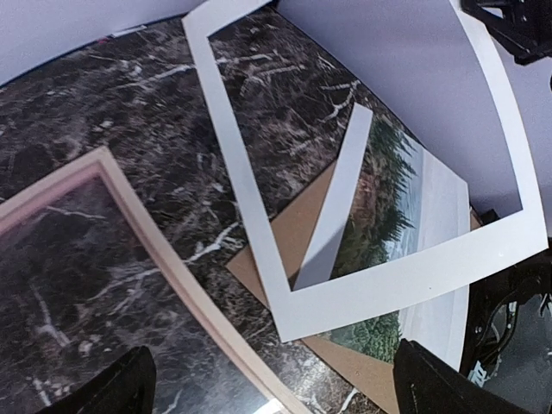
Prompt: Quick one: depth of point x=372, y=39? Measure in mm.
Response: It's roughly 530 mm from the lens.

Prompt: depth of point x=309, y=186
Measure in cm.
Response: Looks like 37.2 cm.

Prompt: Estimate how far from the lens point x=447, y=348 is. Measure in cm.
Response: I'd estimate 33.6 cm.

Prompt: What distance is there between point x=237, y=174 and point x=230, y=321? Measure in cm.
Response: Looks like 16.0 cm.

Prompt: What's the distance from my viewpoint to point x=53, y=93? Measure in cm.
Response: About 30.8 cm.

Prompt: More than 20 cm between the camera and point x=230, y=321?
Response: Yes

